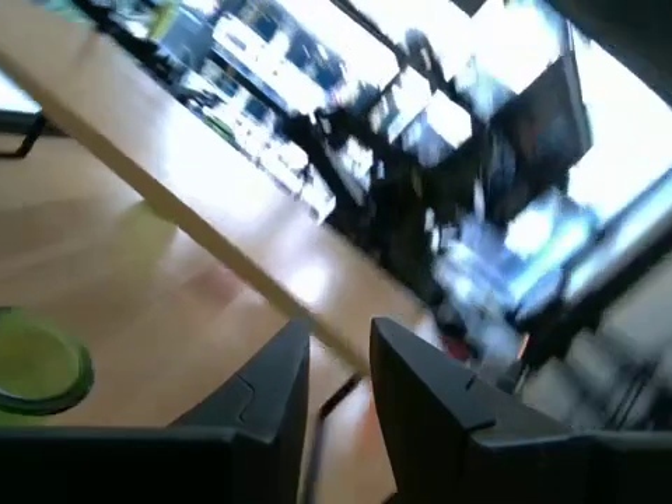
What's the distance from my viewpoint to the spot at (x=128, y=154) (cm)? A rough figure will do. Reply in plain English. From the look of it, the spot at (x=128, y=154) is 21 cm from the camera.
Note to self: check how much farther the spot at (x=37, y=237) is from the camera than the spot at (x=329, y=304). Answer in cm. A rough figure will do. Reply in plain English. Behind the spot at (x=329, y=304), at a greater camera distance, sits the spot at (x=37, y=237), by 9 cm.
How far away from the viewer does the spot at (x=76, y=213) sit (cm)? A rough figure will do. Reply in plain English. Along the camera's viewing axis, the spot at (x=76, y=213) is 40 cm out.
